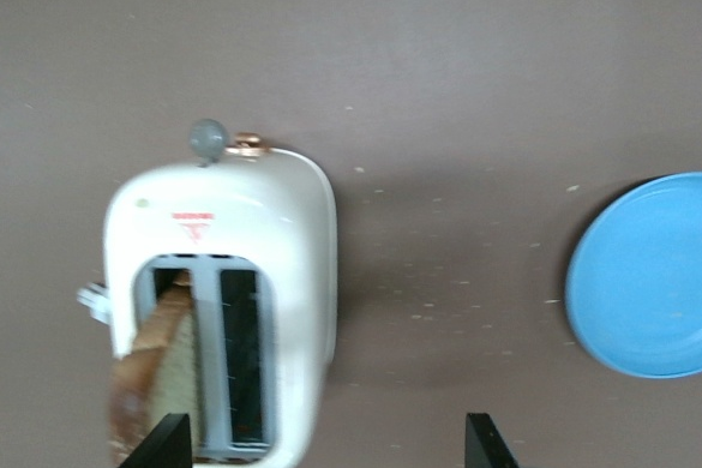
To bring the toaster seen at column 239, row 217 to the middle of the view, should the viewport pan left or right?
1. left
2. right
1.
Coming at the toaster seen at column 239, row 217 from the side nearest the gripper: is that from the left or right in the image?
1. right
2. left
1.
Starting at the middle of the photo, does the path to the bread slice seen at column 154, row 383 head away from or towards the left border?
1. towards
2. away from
1.
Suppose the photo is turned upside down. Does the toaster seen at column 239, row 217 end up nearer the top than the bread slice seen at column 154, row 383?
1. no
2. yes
1.
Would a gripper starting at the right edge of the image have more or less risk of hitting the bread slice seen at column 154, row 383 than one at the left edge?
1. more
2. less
2.
